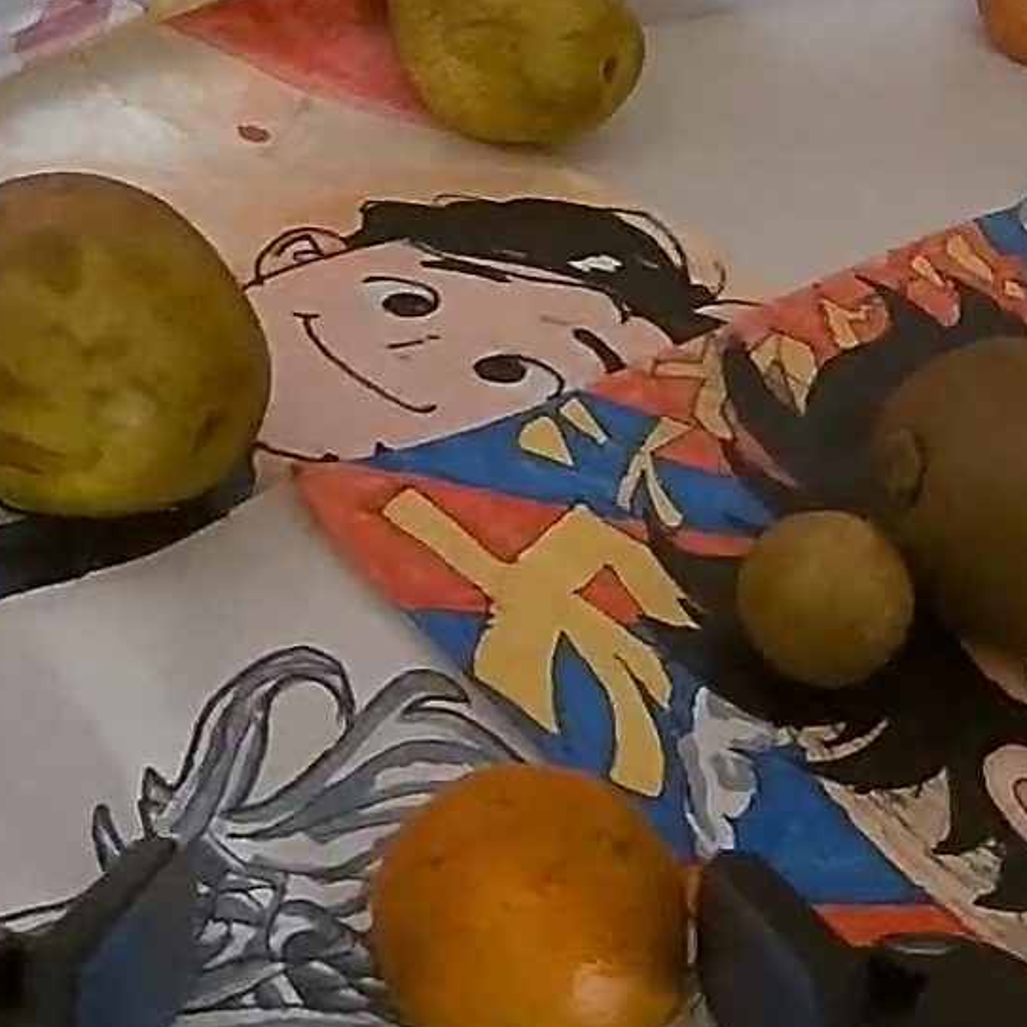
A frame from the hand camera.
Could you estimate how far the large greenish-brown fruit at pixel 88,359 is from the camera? 7.6 in
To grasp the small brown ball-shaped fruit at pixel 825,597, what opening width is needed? 1.1 in
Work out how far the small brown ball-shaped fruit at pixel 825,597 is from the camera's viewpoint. 7.9 in
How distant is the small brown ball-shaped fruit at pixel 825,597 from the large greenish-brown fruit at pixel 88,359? 4.3 in
